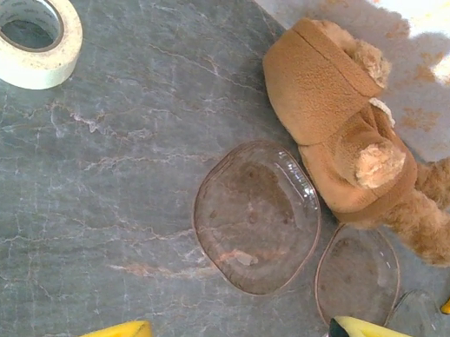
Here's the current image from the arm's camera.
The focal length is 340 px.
Toward the brown plush toy at (x=326, y=77), the binned plate at (x=256, y=206) needs a camera-frame move of 2.4in to the right, 4.6in up and 1.9in back.
Along the image's vertical axis, the binned plate at (x=256, y=206) is displaced from the white tape roll at (x=29, y=69) in this direction: down.
Along the camera's depth axis, the white tape roll at (x=29, y=69) relative to the binned plate at (x=256, y=206) is closer.
The white tape roll at (x=29, y=69) is placed, relative to the binned plate at (x=256, y=206), to the left in this shot.
